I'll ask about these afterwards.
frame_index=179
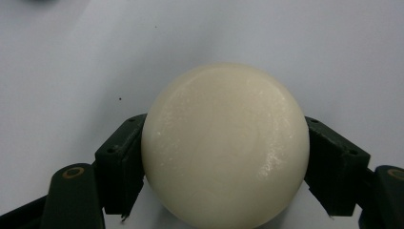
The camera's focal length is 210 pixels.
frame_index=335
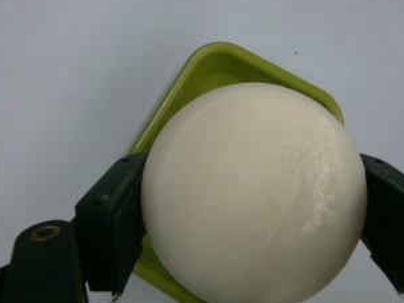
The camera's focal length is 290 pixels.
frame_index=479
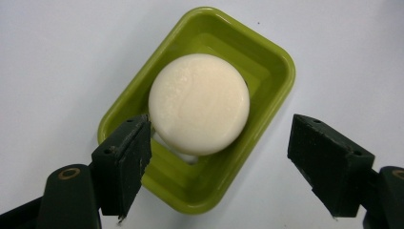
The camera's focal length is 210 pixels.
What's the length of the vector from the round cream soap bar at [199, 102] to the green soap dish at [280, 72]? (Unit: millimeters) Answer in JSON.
{"estimate_mm": 69}
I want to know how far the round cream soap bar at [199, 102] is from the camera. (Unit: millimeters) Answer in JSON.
{"estimate_mm": 130}
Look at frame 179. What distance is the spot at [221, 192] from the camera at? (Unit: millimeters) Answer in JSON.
{"estimate_mm": 67}
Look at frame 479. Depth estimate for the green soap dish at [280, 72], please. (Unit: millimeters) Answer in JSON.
{"estimate_mm": 153}
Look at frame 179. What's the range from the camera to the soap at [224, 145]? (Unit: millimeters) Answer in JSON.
{"estimate_mm": 68}
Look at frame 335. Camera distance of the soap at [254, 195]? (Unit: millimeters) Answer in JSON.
{"estimate_mm": 74}
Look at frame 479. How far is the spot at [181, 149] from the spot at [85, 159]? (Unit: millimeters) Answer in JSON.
{"estimate_mm": 90}
